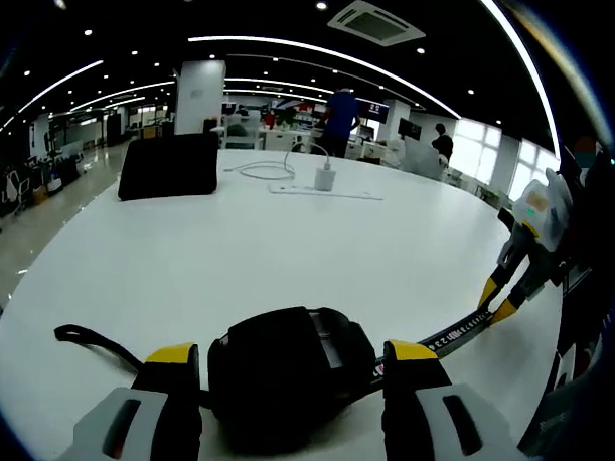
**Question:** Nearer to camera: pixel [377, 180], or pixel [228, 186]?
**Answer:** Pixel [228, 186] is the nearer one.

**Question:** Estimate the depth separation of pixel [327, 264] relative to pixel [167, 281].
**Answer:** Approximately 7.6 cm.

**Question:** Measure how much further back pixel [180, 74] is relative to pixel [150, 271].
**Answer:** 351.4 cm more distance.

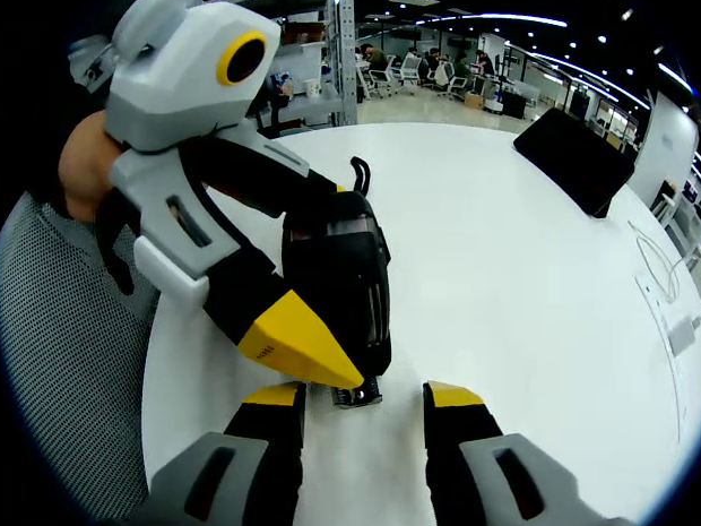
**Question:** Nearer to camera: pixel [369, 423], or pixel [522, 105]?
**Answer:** Pixel [369, 423] is the nearer one.

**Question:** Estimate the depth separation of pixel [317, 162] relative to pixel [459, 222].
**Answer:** Approximately 9.8 cm.

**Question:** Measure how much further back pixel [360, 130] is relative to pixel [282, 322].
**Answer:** 31.9 cm more distance.

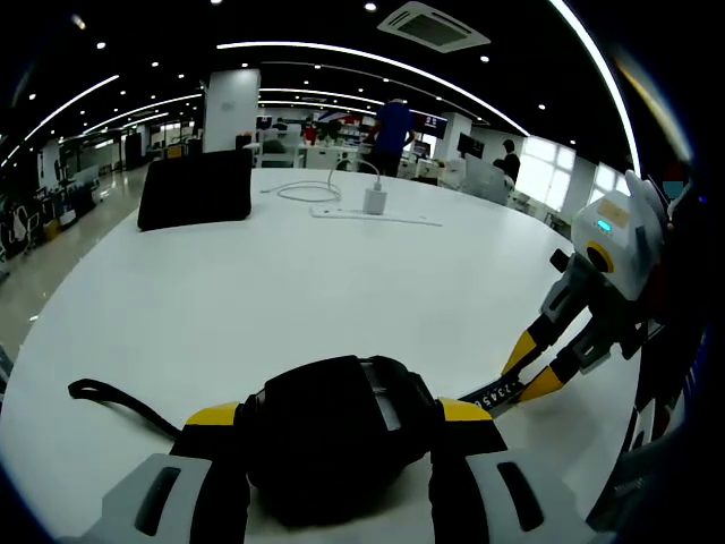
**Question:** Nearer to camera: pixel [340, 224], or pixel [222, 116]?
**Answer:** Pixel [340, 224] is the nearer one.

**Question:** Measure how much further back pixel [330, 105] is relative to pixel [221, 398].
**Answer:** 492.4 cm more distance.

